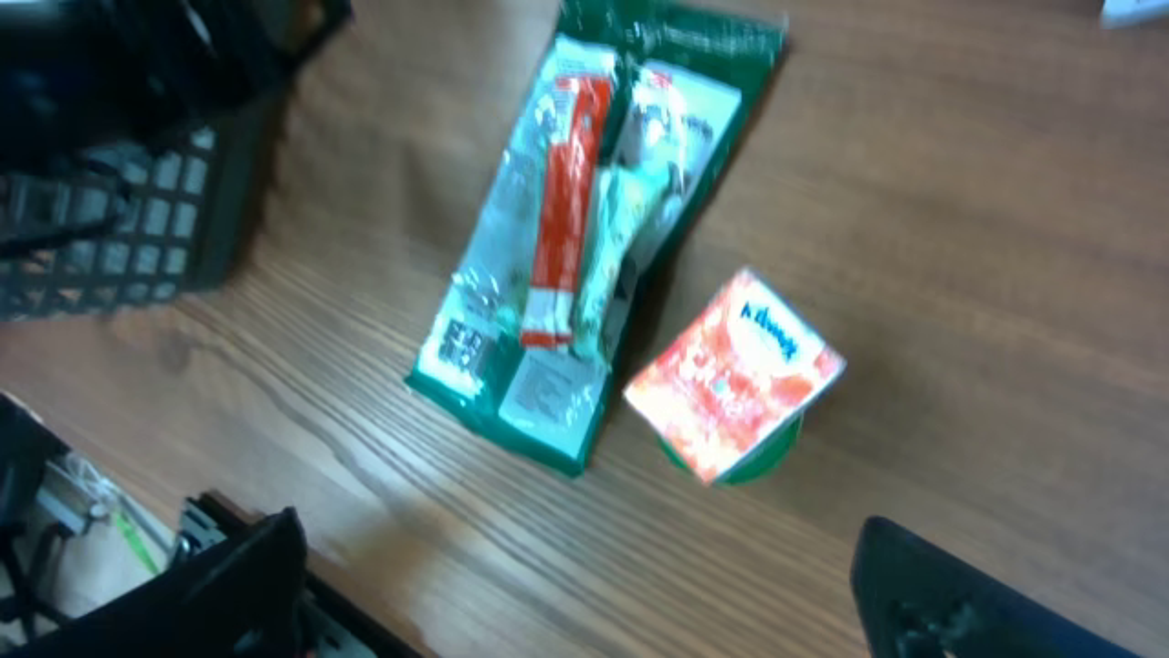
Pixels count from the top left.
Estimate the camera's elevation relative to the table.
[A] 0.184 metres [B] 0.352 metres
[B]

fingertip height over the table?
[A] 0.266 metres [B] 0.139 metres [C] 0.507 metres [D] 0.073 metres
[A]

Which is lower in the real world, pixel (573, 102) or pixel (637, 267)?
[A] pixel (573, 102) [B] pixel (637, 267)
[B]

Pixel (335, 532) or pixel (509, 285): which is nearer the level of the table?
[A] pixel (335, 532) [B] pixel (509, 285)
[A]

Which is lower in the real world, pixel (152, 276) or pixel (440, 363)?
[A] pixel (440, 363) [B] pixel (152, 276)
[A]

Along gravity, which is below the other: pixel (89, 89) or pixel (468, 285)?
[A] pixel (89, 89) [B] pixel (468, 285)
[B]

